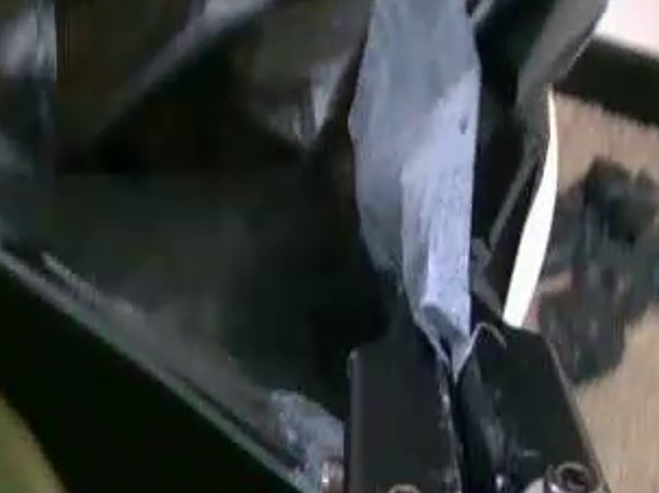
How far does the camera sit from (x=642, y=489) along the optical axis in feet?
1.467

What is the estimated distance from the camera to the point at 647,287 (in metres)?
0.520

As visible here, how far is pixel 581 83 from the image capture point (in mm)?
609

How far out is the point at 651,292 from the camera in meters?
0.517

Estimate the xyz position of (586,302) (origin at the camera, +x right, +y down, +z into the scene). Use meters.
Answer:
(0.192, 0.032, 0.517)

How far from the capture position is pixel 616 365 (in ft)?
1.610

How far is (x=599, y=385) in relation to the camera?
48.6cm

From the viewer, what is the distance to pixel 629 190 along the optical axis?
561 millimetres

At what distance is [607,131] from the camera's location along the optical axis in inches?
23.34

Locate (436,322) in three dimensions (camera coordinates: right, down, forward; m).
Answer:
(0.018, 0.009, 0.115)

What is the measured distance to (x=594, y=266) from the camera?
53.1cm
